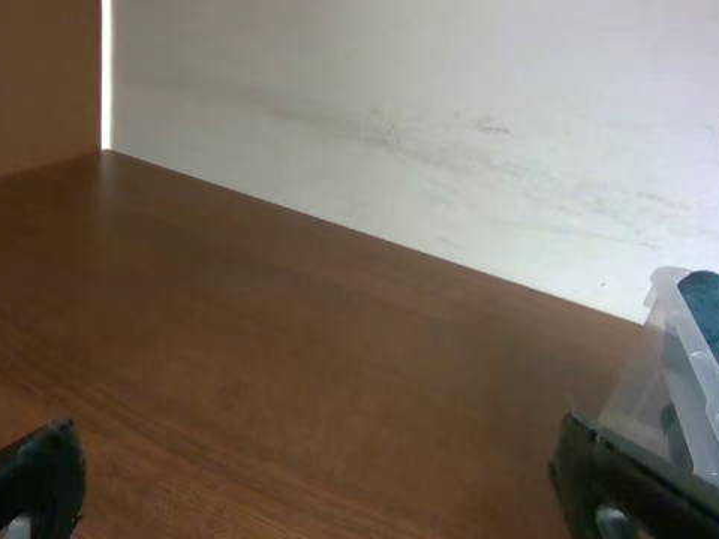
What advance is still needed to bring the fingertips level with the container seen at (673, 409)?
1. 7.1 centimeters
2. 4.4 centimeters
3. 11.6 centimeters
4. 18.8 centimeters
3
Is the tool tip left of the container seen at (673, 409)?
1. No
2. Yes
2
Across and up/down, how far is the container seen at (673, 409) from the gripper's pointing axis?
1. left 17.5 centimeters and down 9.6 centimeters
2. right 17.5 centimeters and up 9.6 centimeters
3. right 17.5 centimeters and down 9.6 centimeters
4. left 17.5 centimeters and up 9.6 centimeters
3
